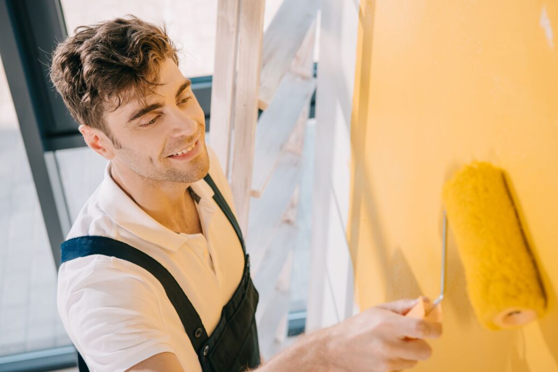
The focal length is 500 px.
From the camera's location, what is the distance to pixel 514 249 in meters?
0.53

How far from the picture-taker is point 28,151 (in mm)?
1801

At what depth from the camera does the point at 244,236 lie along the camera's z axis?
5.04ft

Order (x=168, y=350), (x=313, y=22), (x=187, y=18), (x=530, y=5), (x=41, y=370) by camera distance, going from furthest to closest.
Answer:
(x=41, y=370), (x=187, y=18), (x=313, y=22), (x=168, y=350), (x=530, y=5)

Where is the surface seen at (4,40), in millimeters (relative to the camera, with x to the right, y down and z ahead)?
(-879, -465, 1593)

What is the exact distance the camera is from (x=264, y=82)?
1.39m

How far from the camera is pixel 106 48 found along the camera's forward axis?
0.95 m

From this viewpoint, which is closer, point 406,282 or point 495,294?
point 495,294

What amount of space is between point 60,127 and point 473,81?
161cm

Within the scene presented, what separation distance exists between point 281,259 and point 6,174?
1353 mm

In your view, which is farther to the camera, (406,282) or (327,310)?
(327,310)

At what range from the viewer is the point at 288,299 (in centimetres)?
216

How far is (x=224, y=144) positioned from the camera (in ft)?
4.48

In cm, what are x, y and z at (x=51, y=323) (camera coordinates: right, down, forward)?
(-115, 70, 252)

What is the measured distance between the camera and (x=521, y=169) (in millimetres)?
535

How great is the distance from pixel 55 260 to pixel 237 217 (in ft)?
3.54

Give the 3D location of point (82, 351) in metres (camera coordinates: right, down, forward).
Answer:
(-0.36, 0.30, 0.91)

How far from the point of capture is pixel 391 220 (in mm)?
929

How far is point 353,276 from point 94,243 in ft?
2.02

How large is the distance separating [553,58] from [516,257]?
0.20 metres

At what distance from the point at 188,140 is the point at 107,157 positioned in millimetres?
195

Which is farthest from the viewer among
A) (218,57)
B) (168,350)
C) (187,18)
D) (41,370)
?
(41,370)
